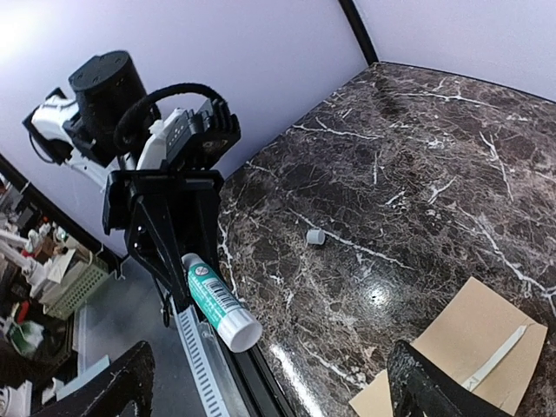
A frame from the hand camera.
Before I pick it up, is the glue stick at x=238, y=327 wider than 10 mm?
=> yes
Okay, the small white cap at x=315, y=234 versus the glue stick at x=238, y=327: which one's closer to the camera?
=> the glue stick
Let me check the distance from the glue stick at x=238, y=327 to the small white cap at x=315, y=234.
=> approx. 32.9 cm
